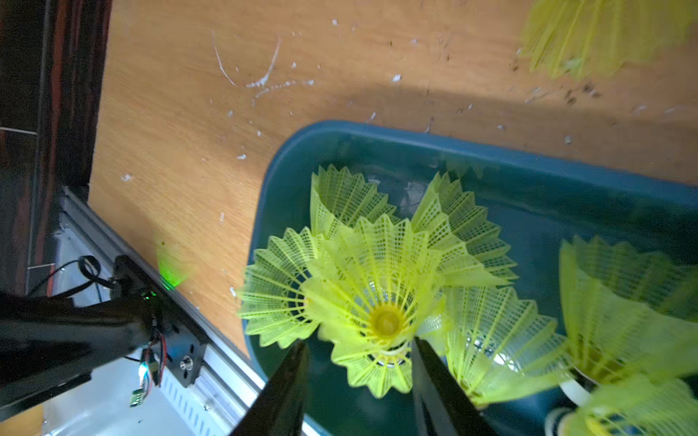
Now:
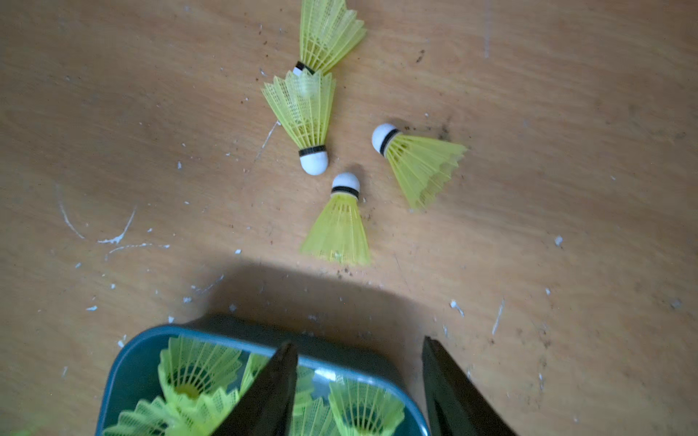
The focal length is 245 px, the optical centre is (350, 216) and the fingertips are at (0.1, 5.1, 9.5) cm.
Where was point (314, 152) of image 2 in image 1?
out of view
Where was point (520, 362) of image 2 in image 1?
out of view
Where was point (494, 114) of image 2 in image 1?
out of view
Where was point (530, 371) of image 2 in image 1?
out of view
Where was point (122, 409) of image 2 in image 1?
[271, 234]
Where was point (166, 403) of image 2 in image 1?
[314, 234]
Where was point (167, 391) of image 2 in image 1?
[318, 215]
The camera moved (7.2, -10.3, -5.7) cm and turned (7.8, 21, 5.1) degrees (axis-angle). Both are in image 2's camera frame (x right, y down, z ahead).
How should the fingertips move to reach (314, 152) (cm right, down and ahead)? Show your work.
In image 1: out of view, so can't triangulate
Depth by eye: about 22.6 cm
Right of the camera: about -3.3 cm
Down from the camera: about -5.5 cm
From the fingertips = (right, down, depth) - fingertips = (-3.3, -5.5, 22.6) - (0.1, 5.1, 9.5) = (-3.4, -10.6, 13.1) cm
Between the fingers? no
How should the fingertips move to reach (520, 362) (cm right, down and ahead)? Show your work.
In image 1: out of view, so can't triangulate
Depth by eye: about 22.2 cm
Right of the camera: about 15.4 cm
Down from the camera: about 12.4 cm
From the fingertips = (right, down, depth) - fingertips = (15.4, 12.4, 22.2) - (0.1, 5.1, 9.5) = (15.3, 7.3, 12.7) cm
Between the fingers? no
